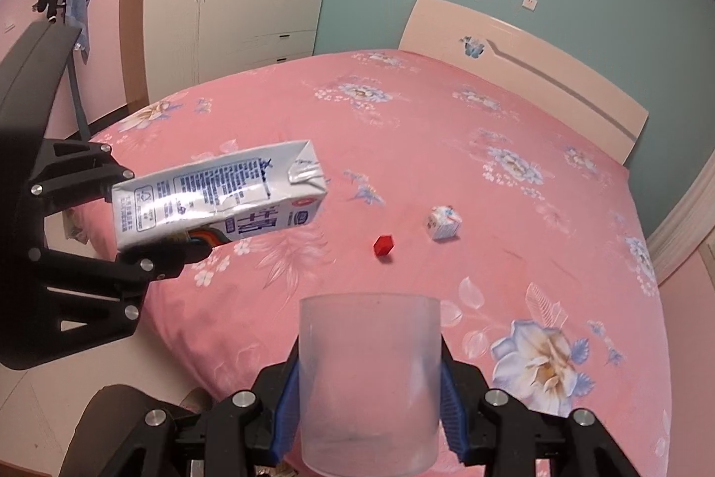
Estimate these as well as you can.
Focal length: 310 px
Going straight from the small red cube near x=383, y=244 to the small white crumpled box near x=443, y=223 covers 12.7 cm.
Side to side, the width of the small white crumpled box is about 6.5 cm.
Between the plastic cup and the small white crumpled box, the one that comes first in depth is the plastic cup.
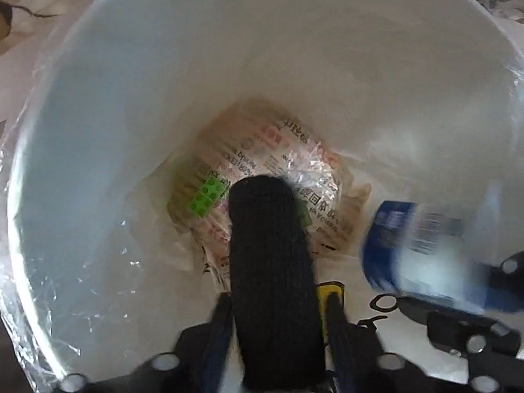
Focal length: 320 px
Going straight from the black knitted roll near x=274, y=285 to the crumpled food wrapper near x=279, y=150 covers 27.8 cm.
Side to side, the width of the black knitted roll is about 2.8 cm.
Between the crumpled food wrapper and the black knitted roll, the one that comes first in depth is the black knitted roll.
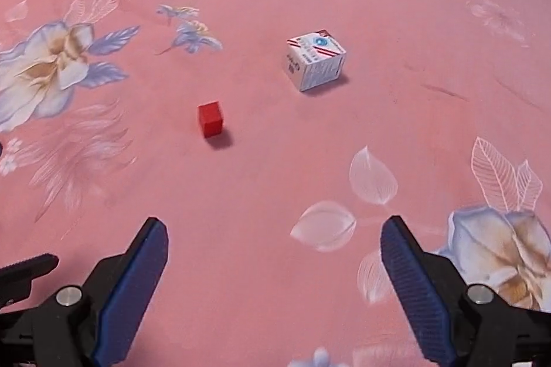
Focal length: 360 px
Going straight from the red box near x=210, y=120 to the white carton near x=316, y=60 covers 13.0 cm.
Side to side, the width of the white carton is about 6.7 cm.
